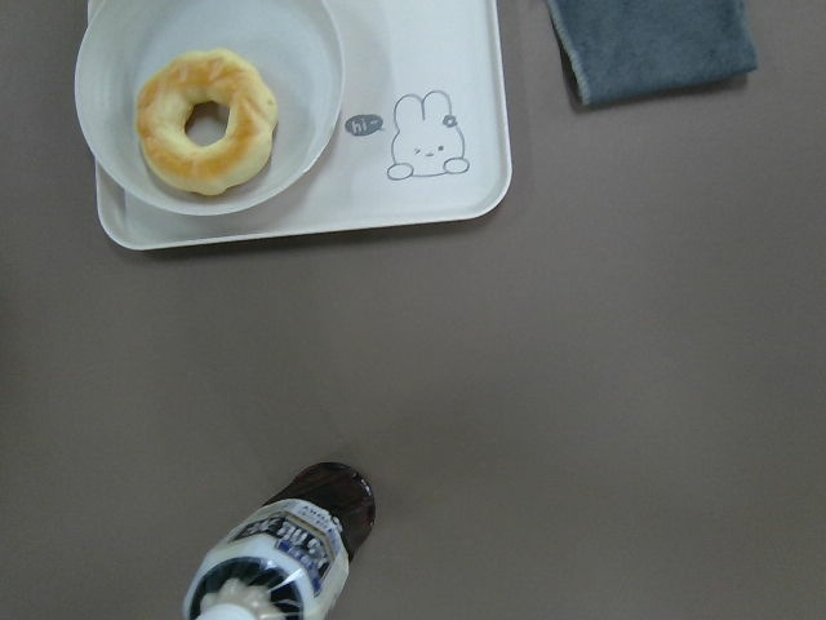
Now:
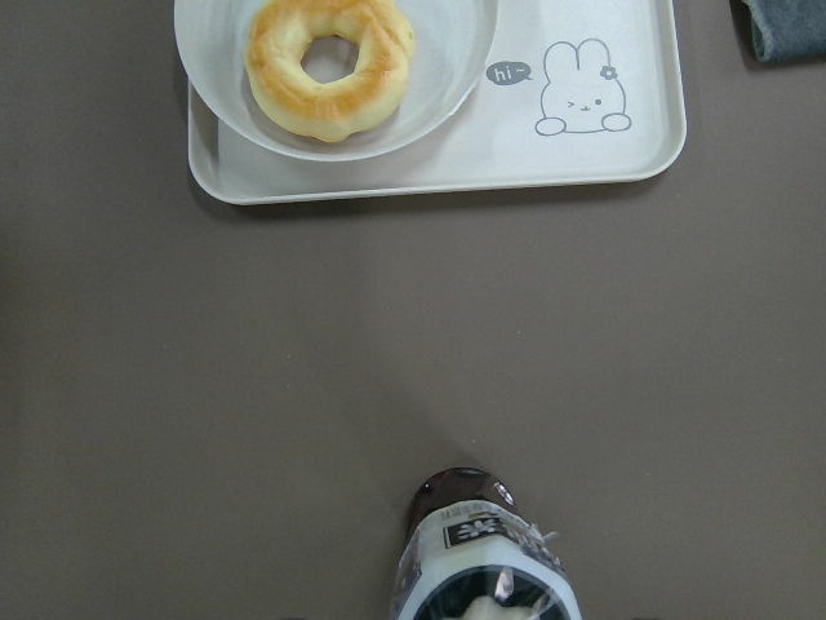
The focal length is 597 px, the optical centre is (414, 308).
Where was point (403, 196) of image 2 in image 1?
[278, 237]
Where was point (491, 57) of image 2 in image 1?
[347, 112]
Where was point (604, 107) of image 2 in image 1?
[446, 153]
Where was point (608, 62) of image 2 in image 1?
[449, 112]
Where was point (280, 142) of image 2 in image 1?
[171, 197]
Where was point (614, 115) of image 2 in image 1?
[455, 159]
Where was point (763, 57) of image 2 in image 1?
[583, 102]
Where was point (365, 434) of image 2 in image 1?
[252, 436]
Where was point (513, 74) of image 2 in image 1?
[367, 126]
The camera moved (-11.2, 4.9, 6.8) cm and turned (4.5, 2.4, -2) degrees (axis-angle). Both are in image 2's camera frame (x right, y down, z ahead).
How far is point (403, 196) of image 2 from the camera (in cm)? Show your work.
Same point in image 1: (278, 237)
Lens distortion: small
Corrected for the turn = (278, 237) rotated by (-4.5, -2.4, 2) degrees = (254, 279)
Disparity in x = 254 − 403 = -149 px
Pixels from centre = 254 − 414 = -160 px
Depth = (focal length × move right − pixels from centre × move ahead) / disparity = (597 × (-11.2) − (-160) × 6.8) / (-149) = (-6686.4 − (-1088)) / (-149) = -5598.4 / (-149) = 37.6 cm
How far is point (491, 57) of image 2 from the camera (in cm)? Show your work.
Same point in image 1: (347, 112)
Lens distortion: small
Corrected for the turn = (347, 112) rotated by (-4.5, -2.4, 2) degrees = (329, 159)
Disparity in x = 329 − 491 = -162 px
Pixels from centre = 329 − 414 = -85 px
Depth = (focal length × move right − pixels from centre × move ahead) / disparity = (597 × (-11.2) − (-85) × 6.8) / (-162) = (-6686.4 − (-578)) / (-162) = -6108.4 / (-162) = 37.7 cm
